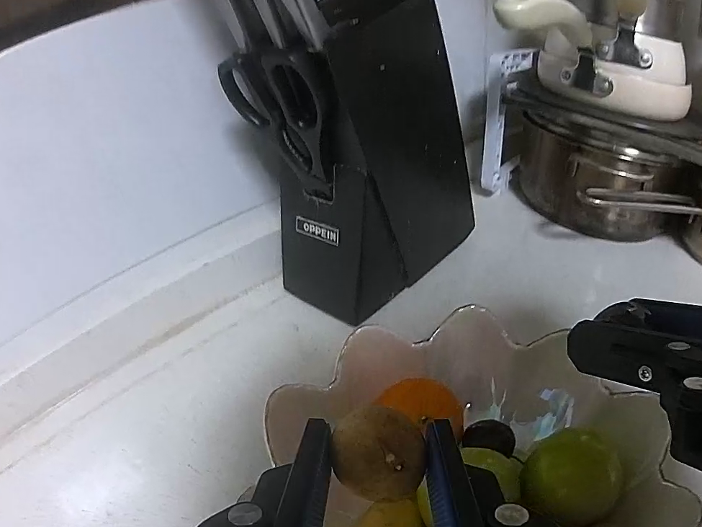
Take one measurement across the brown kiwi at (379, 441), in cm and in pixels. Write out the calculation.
Real span ≈ 2.6 cm
Opposite edges: (379, 404), (379, 502)
Span in pixels = 502 - 404 = 98 px
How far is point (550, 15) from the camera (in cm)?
23.8
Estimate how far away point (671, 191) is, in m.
0.363
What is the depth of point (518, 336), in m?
0.314
